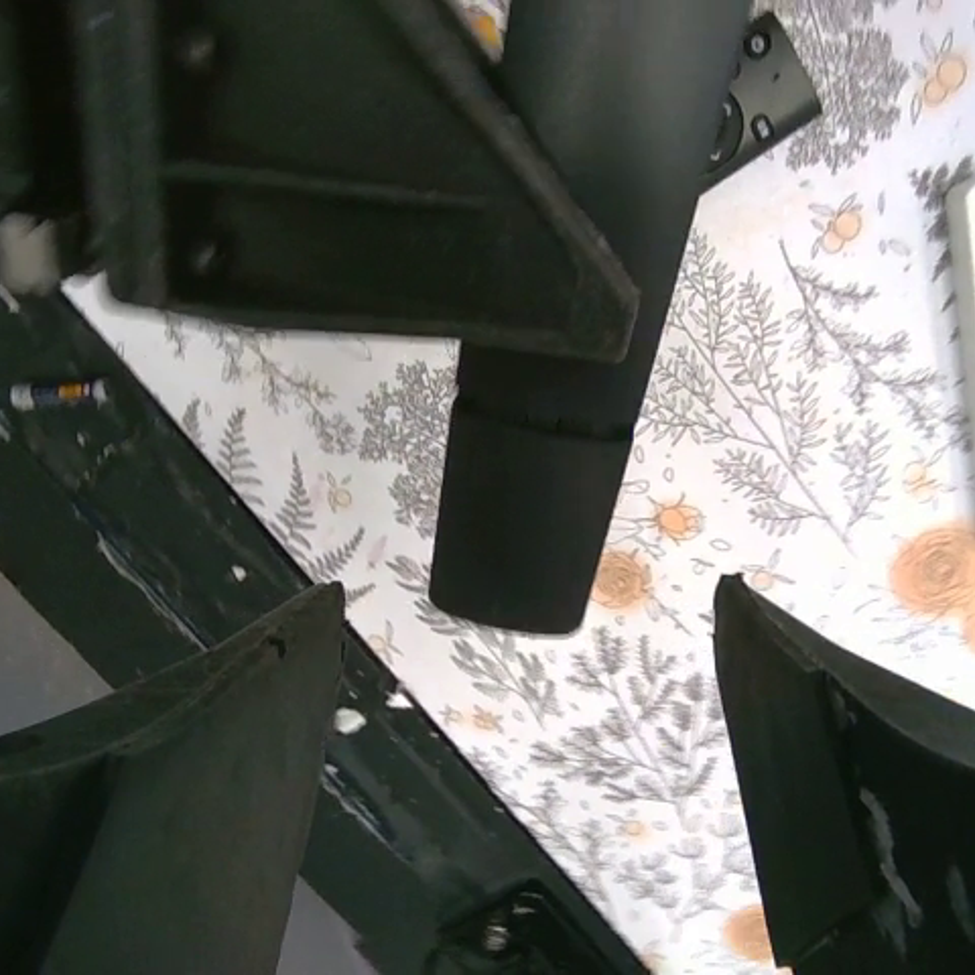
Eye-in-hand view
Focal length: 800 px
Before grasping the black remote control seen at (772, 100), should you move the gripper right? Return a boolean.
true
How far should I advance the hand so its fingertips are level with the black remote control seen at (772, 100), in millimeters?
200 millimeters
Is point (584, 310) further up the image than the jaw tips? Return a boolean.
true
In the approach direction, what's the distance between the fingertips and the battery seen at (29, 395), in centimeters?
17 centimeters
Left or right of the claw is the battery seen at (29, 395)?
left
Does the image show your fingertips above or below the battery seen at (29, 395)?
below
